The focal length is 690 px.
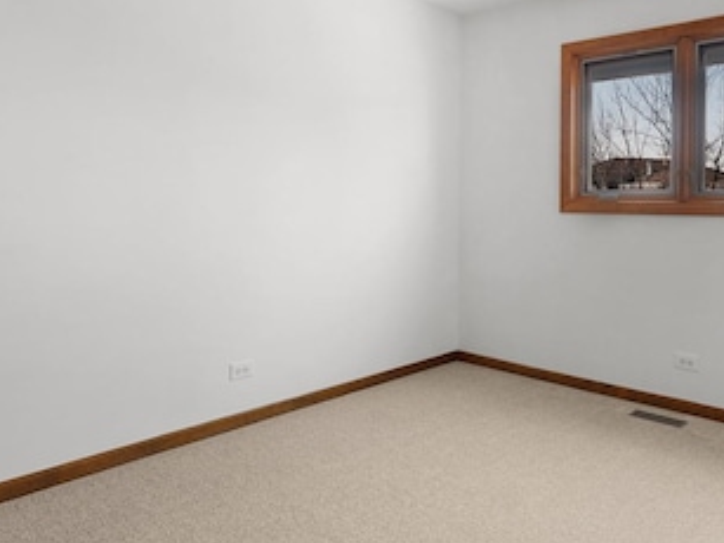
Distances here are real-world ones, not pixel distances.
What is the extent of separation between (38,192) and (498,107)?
9.65 feet

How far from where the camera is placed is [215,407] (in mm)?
3687

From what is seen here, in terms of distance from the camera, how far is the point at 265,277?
12.6ft

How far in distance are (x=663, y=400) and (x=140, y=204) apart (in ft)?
9.86

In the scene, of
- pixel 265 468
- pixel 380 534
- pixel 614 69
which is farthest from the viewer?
pixel 614 69

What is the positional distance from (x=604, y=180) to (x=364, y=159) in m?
1.53

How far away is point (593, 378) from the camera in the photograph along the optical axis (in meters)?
4.27

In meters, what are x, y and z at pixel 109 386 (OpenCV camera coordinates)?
(-1.10, 0.49, 3.27)

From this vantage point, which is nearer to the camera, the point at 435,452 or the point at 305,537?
the point at 305,537

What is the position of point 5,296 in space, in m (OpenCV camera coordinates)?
(-1.39, 0.08, 2.92)

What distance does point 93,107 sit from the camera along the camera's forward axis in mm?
3088

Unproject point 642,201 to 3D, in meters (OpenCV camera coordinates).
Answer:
(1.66, -0.41, 3.90)

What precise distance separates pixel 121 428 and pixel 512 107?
3.04 metres

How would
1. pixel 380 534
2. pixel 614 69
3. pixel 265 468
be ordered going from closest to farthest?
pixel 380 534 → pixel 265 468 → pixel 614 69

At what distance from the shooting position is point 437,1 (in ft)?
14.9

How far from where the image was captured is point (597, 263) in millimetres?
4173

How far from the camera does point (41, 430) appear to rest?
308 cm

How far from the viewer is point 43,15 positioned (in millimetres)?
2897

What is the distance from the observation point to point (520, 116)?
453 centimetres

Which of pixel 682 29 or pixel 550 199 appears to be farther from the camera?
pixel 550 199

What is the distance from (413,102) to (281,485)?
8.65 ft

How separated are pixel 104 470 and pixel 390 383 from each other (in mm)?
1844

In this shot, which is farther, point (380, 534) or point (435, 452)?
point (435, 452)
